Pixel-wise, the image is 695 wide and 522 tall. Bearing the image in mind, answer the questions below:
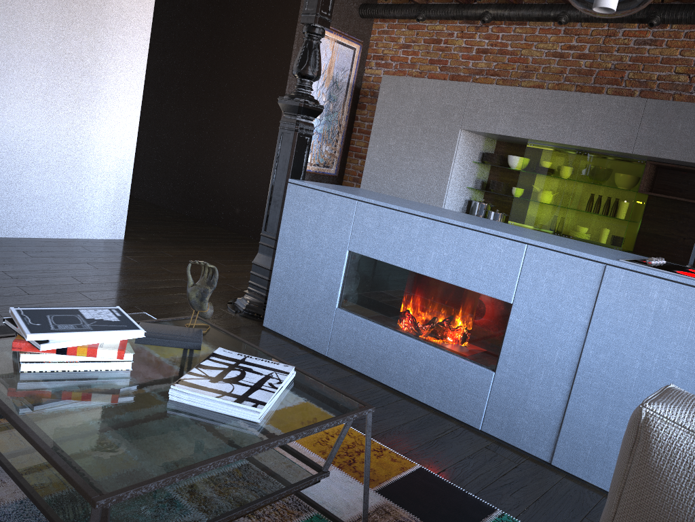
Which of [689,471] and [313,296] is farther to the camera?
[313,296]

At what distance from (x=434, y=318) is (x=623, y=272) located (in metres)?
0.82

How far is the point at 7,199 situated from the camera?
4.18 m

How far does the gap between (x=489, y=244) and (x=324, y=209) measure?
3.01 ft

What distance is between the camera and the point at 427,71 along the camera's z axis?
6129mm

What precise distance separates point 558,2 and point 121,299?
14.5ft

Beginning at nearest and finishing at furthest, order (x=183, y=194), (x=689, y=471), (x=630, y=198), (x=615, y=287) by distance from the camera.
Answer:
(x=689, y=471), (x=615, y=287), (x=630, y=198), (x=183, y=194)

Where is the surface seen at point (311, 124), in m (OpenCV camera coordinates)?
(-0.21, -0.81, 3.48)

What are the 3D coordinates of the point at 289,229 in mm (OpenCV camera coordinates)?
(-309, -189, 3209)

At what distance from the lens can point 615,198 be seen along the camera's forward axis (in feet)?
15.3

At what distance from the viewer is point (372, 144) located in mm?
5702

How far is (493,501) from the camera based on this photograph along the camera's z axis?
2.01 m

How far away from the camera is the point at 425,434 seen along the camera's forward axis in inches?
95.2

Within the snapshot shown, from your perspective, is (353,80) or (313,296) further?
(353,80)

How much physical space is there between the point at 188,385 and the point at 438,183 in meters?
4.17

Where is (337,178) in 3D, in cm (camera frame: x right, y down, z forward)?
(-11, -97, 676)

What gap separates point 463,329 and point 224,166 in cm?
445

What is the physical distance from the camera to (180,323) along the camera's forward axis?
1900 millimetres

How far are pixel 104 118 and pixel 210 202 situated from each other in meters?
2.12

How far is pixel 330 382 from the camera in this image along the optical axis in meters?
2.77

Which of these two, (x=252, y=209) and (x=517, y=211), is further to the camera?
(x=252, y=209)

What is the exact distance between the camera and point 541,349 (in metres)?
2.36

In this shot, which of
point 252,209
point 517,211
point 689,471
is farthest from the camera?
point 252,209
